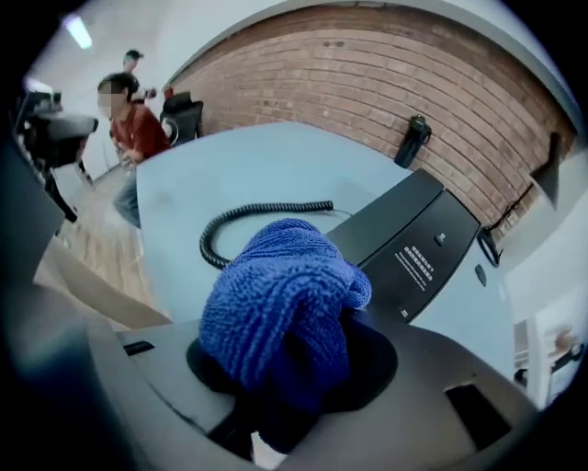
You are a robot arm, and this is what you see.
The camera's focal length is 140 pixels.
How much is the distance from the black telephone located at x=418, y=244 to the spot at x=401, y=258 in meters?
Around 0.026 metres.
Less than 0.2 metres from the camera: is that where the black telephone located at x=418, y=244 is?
Yes
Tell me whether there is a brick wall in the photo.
Yes, there is a brick wall in the background.
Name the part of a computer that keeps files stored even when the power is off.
The storage drive, such as an SSD or hard disk.
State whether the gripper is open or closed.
The gripper is closed around something.
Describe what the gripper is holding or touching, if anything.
The gripper is holding a bunched-up blue cloth.
